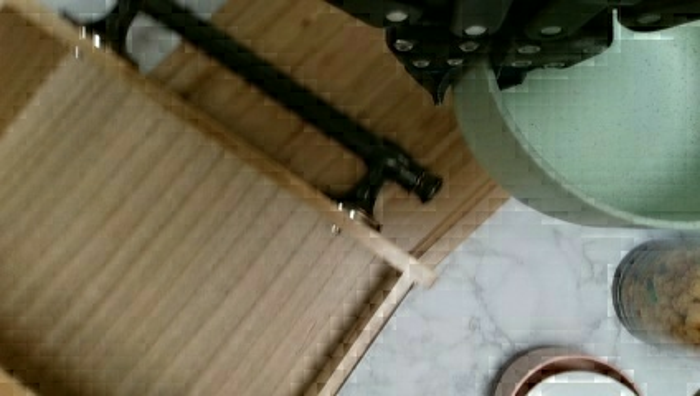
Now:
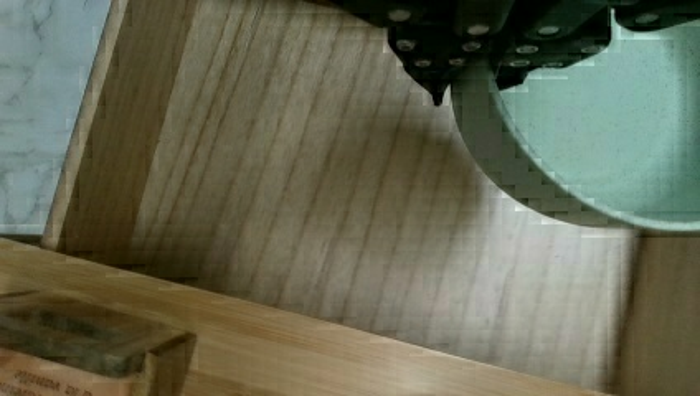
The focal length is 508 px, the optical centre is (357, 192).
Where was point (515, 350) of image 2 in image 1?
out of view
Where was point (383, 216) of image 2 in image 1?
[133, 279]
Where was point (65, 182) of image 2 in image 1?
out of view
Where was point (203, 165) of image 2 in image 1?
[14, 186]
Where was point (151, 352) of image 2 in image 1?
out of view
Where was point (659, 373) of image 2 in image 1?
out of view
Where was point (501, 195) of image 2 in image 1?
[230, 297]
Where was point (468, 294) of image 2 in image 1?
[170, 364]
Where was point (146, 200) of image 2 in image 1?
out of view
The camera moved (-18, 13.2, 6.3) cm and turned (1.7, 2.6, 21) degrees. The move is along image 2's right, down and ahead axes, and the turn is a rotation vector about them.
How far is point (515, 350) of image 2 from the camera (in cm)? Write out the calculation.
Match in image 1: out of view, so can't triangulate
Depth by eye ≈ 33.4 cm
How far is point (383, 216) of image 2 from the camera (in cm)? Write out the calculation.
Match in image 1: (133, 279)
Lens distortion: small
Without the rotation = (133, 279) rotated by (-1.7, -2.6, -21) degrees = (154, 377)
Disparity in x = 154 - 383 = -229 px
Pixels from centre = 154 - 357 = -203 px
Depth = (focal length · move right - pixels from centre · move ahead) / disparity = (508 · (-18) - (-203) · 6.3) / (-229) = (-9144 - (-1278.9)) / (-229) = -7865.1 / (-229) = 34.3 cm
